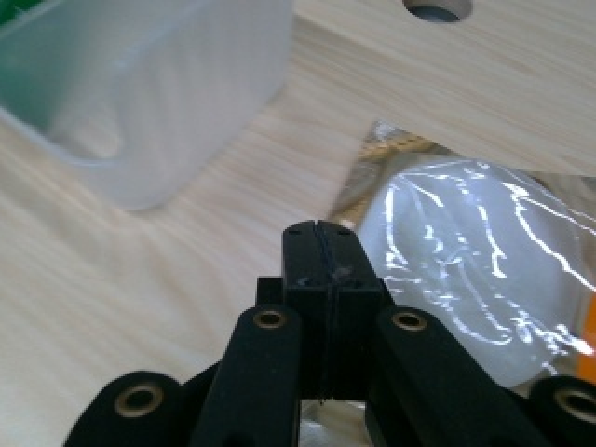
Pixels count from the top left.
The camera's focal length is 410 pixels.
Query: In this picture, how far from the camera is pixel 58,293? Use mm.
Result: 178 millimeters
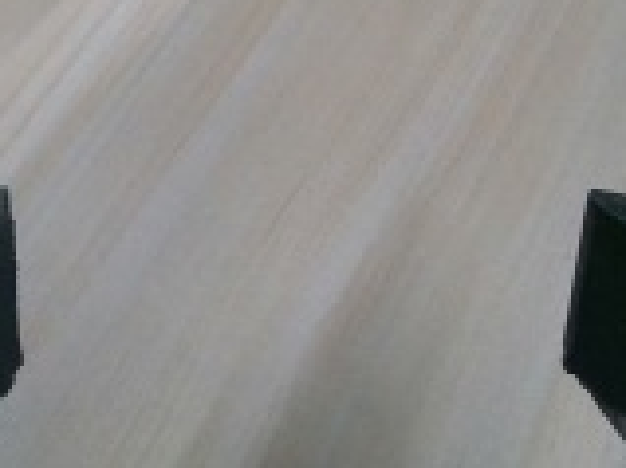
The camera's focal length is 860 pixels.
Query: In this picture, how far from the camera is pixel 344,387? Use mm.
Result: 152 millimeters
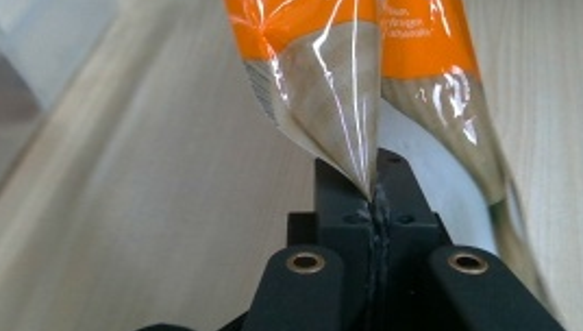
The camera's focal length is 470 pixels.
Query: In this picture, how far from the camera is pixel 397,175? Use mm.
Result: 105 millimeters
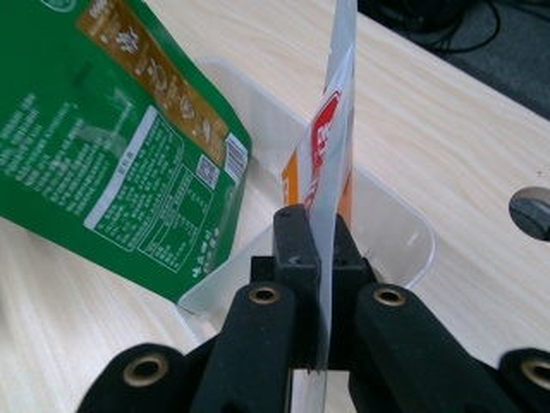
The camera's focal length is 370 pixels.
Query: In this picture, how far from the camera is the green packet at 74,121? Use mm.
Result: 190 millimeters
